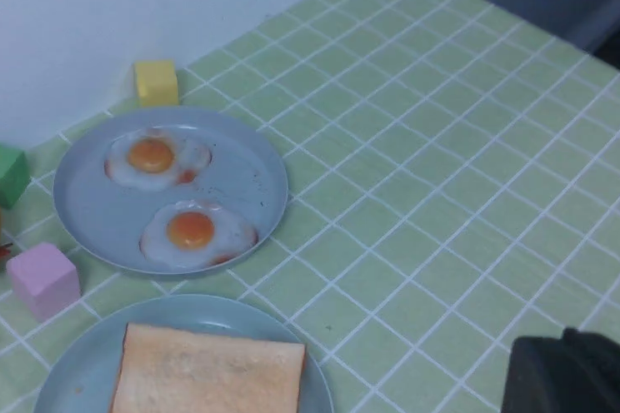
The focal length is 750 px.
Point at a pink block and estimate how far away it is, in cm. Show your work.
Location: (42, 271)
Endpoints: (27, 251), (63, 308)
Size in the image = sqrt((63 - 27)**2 + (308 - 251)**2) = 67 px
Real size ~ 4.7 cm
Depth = focal length * real size / size in the image = 750 * 4.7 / 67 = 52.6 cm
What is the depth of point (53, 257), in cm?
52.0
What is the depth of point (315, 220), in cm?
61.0
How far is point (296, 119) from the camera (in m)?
0.691
